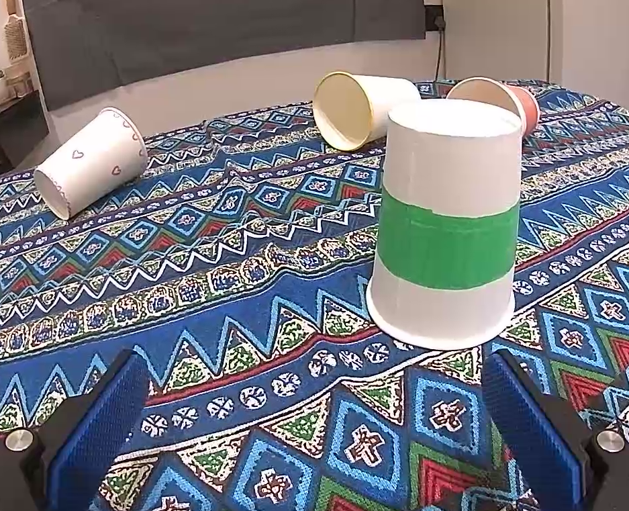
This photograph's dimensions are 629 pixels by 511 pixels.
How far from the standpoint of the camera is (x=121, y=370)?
99 millimetres

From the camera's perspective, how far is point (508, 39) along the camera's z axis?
0.89 m

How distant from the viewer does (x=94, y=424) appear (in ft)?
0.26

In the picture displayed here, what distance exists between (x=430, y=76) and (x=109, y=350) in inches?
50.71

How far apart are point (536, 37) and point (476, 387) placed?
0.98 meters

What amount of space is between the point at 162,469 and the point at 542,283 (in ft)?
0.64

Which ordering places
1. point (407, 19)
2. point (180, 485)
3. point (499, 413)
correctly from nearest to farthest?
point (499, 413) → point (180, 485) → point (407, 19)

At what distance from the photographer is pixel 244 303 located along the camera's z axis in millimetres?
203

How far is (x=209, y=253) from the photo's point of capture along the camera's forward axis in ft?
0.80

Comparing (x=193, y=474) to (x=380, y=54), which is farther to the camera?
(x=380, y=54)

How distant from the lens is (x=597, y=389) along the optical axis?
13.3 centimetres

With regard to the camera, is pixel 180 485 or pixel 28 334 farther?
pixel 28 334

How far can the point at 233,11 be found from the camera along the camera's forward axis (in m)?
0.94

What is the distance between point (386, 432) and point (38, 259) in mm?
269

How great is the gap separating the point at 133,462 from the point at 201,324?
78mm

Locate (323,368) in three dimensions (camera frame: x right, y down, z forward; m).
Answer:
(0.004, 0.046, 0.165)

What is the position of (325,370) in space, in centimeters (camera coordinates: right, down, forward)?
(0.5, 4.7, 16.4)

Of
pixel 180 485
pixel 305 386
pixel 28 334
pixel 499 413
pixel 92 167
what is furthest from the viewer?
pixel 92 167

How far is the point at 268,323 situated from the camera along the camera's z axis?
19.0 cm

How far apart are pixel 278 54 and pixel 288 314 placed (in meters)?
1.03

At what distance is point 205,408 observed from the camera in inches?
5.99

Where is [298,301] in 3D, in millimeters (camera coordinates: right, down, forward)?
(-8, 22, 201)

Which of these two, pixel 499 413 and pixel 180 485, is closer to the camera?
pixel 499 413
